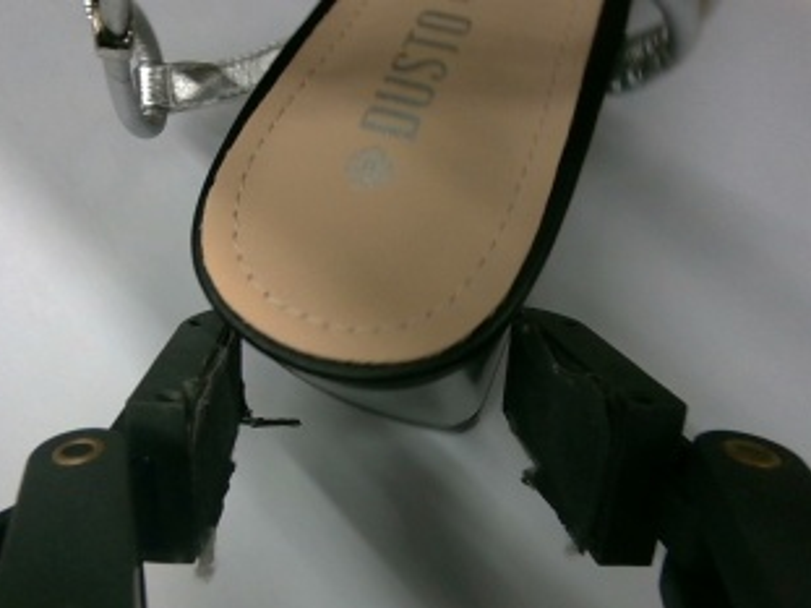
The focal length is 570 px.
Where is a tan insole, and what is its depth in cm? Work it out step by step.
Location: (374, 210)
Edges: (255, 111), (542, 207)
Span in pixels = sqrt((542 - 255)^2 + (207 - 111)^2) = 303 px
True span ≈ 4.9 cm
Distance = focal length * true span / span in pixels = 570 * 4.9 / 303 = 9.2 cm
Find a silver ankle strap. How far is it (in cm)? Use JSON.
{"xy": [157, 87], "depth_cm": 14.1}
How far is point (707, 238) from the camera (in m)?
0.127
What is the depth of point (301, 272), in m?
0.094
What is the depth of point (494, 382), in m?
0.123
